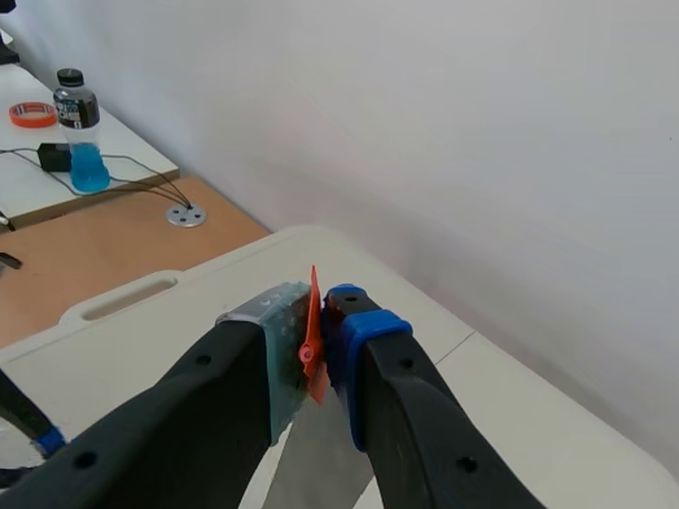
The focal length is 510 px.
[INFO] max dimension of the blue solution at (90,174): 90 mm
